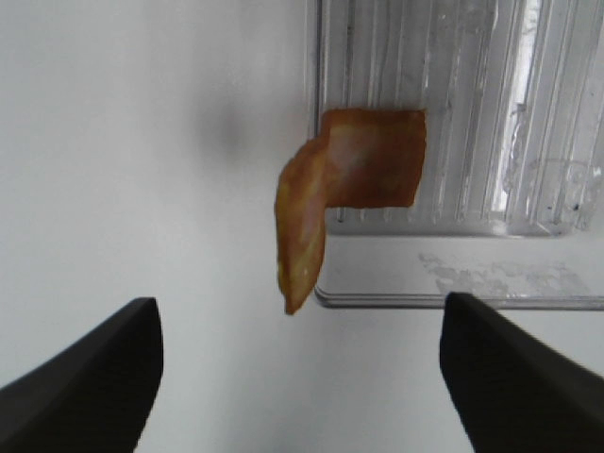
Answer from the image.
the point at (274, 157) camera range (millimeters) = 203
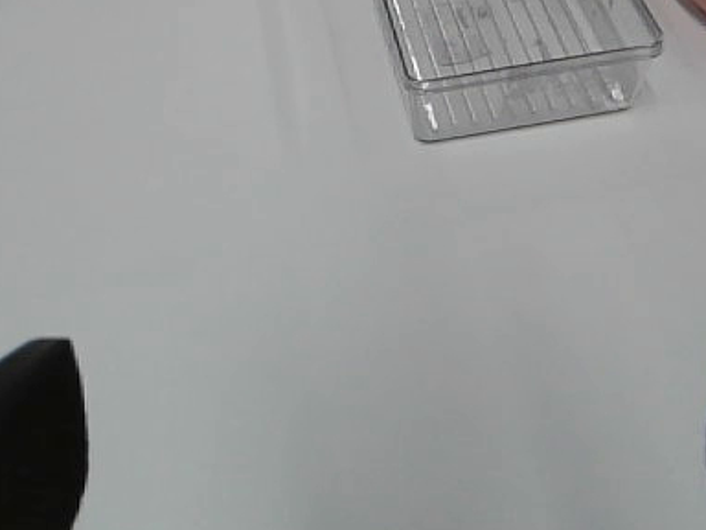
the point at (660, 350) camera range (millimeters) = 396
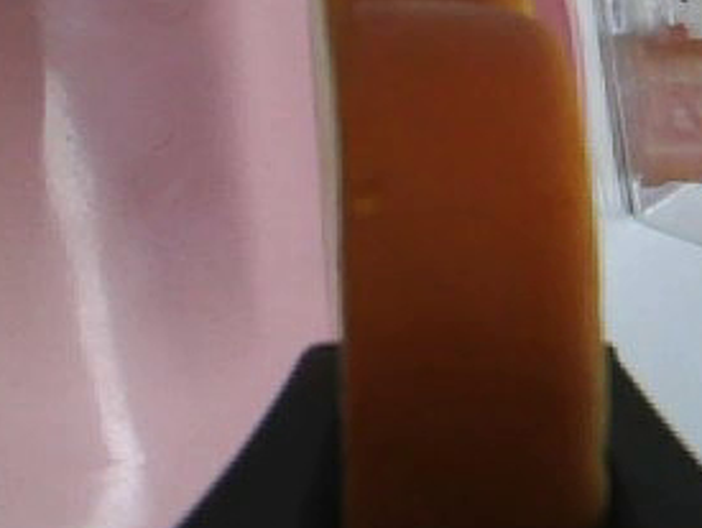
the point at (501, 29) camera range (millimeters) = 95
